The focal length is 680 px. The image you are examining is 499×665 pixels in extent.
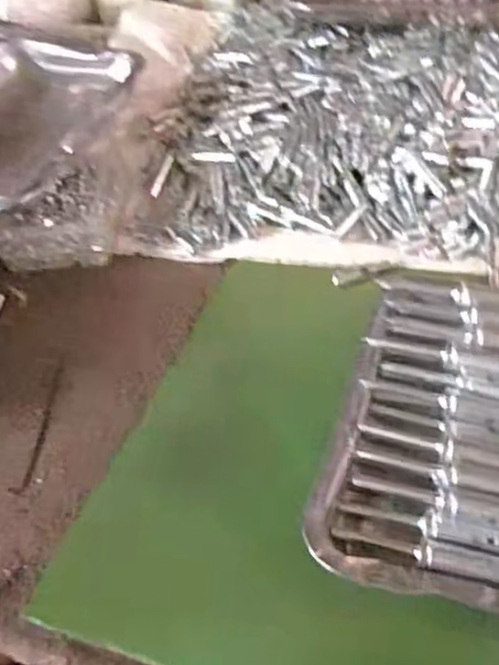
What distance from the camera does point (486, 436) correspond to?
443mm

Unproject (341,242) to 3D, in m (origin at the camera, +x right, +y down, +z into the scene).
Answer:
(0.087, -0.080, 0.618)

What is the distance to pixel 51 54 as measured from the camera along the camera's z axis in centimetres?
77.8

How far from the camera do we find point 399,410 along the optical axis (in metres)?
0.47

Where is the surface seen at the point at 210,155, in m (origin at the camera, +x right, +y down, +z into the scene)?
(-0.034, -0.171, 0.689)

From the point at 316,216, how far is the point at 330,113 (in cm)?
12.2

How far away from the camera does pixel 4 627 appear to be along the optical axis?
1.438 ft

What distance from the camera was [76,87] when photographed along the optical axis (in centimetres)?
77.2

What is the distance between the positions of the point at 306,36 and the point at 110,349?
45.1 centimetres

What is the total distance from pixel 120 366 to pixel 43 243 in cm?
16.1

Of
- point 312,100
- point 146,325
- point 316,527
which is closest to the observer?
point 316,527

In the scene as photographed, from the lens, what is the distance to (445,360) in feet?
1.51

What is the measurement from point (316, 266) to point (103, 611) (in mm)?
327

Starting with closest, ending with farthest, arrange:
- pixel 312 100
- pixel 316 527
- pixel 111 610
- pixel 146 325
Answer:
pixel 316 527
pixel 111 610
pixel 146 325
pixel 312 100

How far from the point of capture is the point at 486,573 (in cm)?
37.9

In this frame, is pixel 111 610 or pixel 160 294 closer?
pixel 111 610

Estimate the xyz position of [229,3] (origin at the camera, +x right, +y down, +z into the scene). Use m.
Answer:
(-0.020, -0.425, 0.924)

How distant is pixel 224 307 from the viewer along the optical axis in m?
0.60

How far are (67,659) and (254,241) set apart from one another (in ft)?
1.23

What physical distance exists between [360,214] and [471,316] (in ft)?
0.64

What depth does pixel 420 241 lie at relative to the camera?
0.59 m

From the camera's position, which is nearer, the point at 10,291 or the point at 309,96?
the point at 10,291
